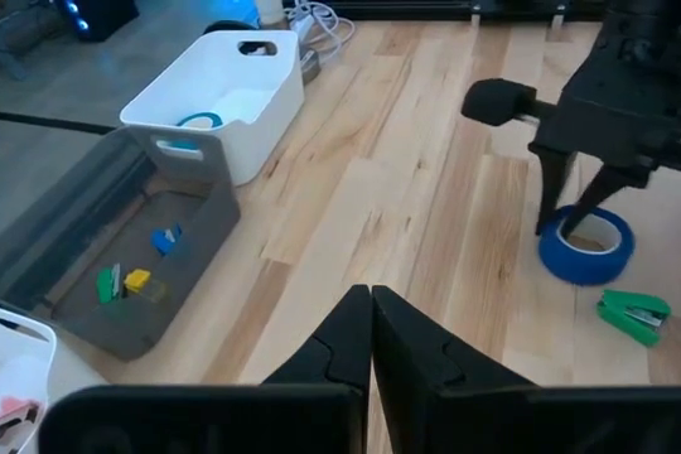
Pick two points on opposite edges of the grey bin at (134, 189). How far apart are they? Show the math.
Actual size ≈ 15.9 cm
Edges: (53, 188), (196, 281)
Apparent size = √((196 - 53)² + (281 - 188)²) = 171 px
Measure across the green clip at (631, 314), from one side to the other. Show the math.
Actual size ≈ 2.9 cm
Edges: (623, 331), (642, 294)
Apparent size = √((642 - 623)² + (331 - 294)²) = 42 px
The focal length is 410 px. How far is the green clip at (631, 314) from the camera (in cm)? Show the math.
Distance from the camera = focal length · actual size / apparent size = 410 · 2.9 / 42 = 28.3 cm
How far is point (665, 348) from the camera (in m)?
0.268
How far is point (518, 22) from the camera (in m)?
0.572
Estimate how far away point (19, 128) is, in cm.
240.0
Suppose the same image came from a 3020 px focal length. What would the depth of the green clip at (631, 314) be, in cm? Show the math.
Distance from the camera = focal length · actual size / apparent size = 3020 · 2.9 / 42 = 208.5 cm
